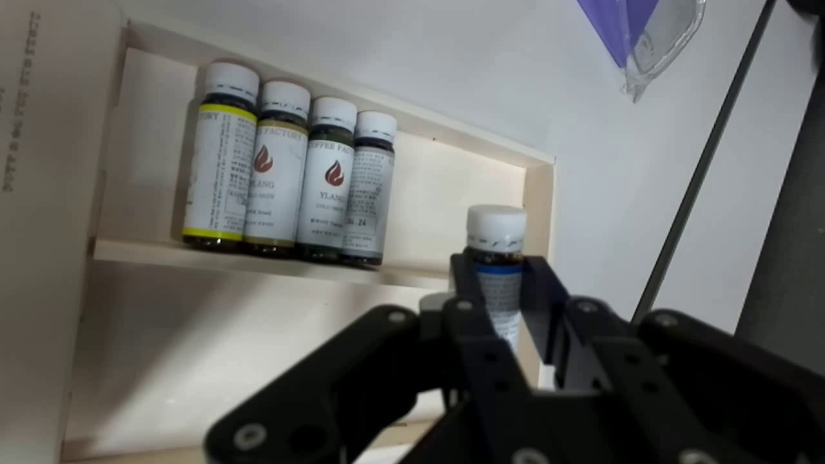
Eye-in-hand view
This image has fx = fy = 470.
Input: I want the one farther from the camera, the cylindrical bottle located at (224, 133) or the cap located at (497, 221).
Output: cylindrical bottle
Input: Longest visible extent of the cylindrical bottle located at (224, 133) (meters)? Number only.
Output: 0.08
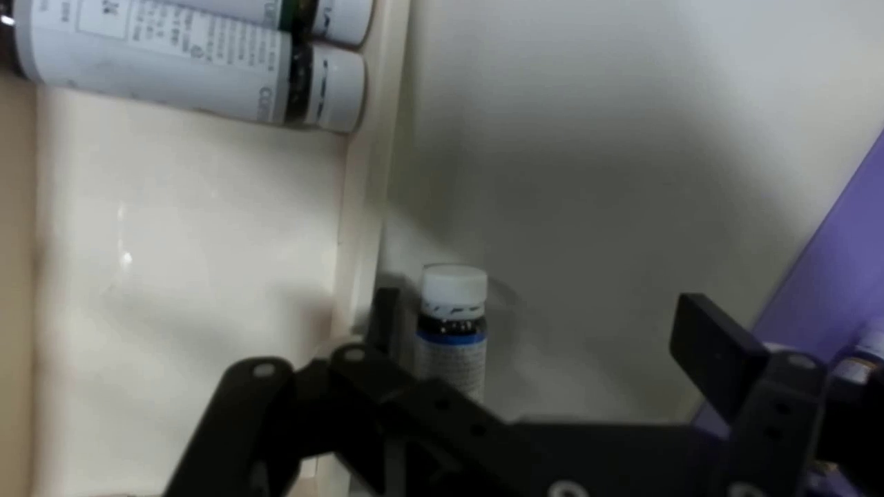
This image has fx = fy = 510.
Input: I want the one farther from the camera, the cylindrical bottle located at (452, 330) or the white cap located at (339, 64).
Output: cylindrical bottle
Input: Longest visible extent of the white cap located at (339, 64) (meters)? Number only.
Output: 0.02
